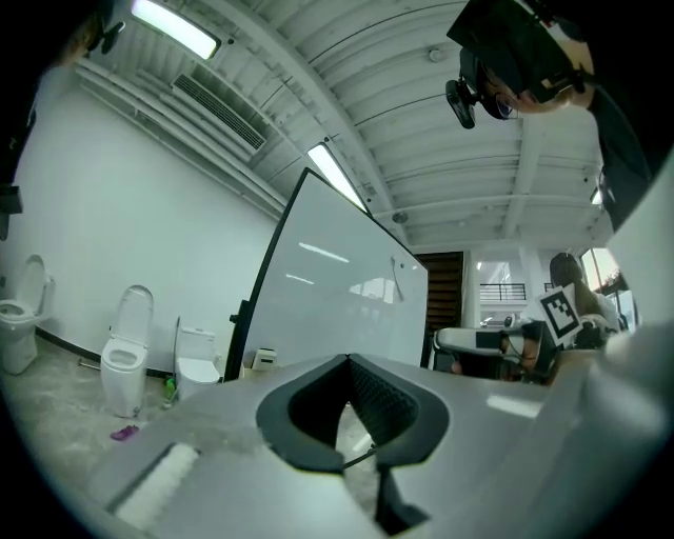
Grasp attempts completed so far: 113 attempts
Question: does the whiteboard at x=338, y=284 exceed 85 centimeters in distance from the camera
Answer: No

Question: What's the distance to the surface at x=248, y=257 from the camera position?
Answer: 202.2 centimeters

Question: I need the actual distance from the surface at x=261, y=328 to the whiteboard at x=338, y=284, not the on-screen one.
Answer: 32.0 centimeters

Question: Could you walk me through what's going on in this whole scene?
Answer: A fisheye view looks past a black gripper over a pale surface in a large white room with exposed beams and bright ceiling lights. Several toilets stand along the wall on the left, and a big board with a dark frame rises in the middle. On the right, someone wearing glasses and dark head-mounted gear leans into view, with another person further back near a black-and-white square marker.

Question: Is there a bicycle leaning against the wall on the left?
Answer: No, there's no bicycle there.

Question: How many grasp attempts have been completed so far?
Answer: 113 grasp attempts have been completed so far.

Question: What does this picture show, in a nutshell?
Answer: It shows a gripper's wide-angle view of an indoor workspace with a whiteboard, a few toilets by the wall and people on the right.

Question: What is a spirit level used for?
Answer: It is used to check whether a surface is perfectly horizontal or vertical.

